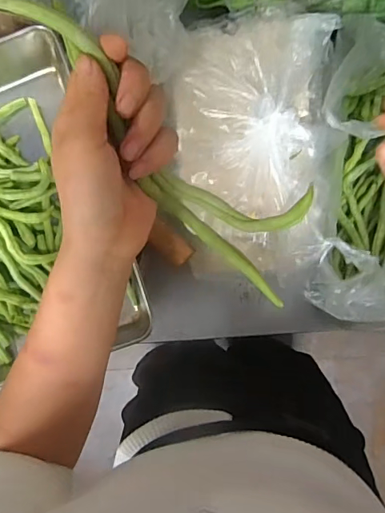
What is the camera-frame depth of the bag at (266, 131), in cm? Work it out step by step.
Edge pixels: (286, 15), (264, 275)
True span across the view ~ 30.9 cm
Span in the image = sqrt((286 - 264)**2 + (275 - 15)**2) = 261 px
Focal length ~ 460 px
Depth = focal length * true span / span in the image = 460 * 30.9 / 261 = 54.5 cm
